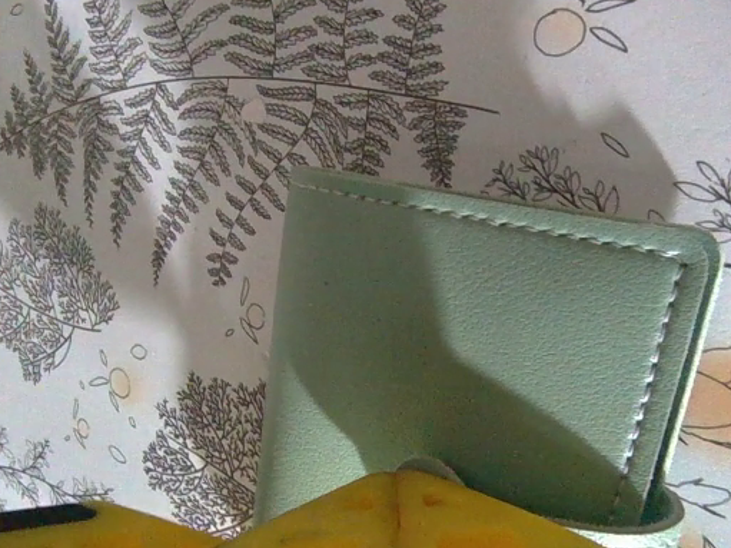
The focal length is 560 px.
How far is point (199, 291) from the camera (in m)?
0.141
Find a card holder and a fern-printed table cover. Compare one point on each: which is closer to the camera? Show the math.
Card holder: at (509, 341), depth: about 8.5 cm
Fern-printed table cover: at (132, 98), depth: about 14.5 cm
Comparison: 8.5 < 14.5
Answer: card holder
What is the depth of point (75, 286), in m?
0.166
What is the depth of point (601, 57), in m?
0.091
